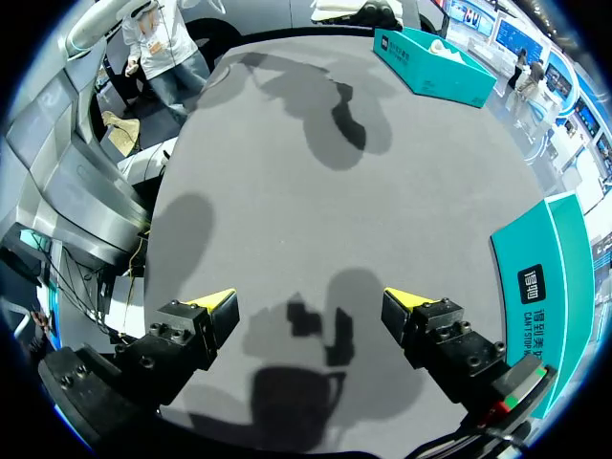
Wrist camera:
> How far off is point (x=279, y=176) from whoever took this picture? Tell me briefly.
It's 12.5 inches away.
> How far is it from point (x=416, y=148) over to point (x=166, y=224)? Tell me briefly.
18.9 inches
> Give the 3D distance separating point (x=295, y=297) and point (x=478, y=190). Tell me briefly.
Around 15.1 inches.
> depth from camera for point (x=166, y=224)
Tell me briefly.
Roughly 11.6 inches.
